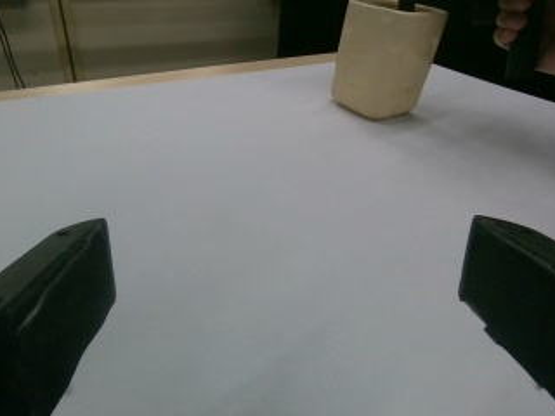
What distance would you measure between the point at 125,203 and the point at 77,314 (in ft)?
0.632

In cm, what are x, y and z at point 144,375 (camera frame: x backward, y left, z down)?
(-16.0, 5.8, 7.3)

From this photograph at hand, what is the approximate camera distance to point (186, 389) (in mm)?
158

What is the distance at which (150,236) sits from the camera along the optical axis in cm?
22.9

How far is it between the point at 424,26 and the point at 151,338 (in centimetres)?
36.8

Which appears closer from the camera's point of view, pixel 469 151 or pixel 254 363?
pixel 254 363

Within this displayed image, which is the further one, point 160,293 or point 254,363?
point 160,293

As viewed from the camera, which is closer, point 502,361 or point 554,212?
point 502,361

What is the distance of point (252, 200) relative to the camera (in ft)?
0.901

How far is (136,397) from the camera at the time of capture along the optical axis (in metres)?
0.151

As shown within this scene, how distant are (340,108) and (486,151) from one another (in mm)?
157

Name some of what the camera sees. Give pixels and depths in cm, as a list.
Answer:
- cup (384, 56): 37.9 cm

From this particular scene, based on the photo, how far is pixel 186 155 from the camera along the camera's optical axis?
31.4cm

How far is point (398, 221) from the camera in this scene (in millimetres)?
277

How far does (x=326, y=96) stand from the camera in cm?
47.1

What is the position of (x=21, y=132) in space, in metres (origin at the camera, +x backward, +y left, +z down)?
(-0.311, 0.223, -0.066)

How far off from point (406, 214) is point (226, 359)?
6.96 inches

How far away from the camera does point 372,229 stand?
0.872 ft
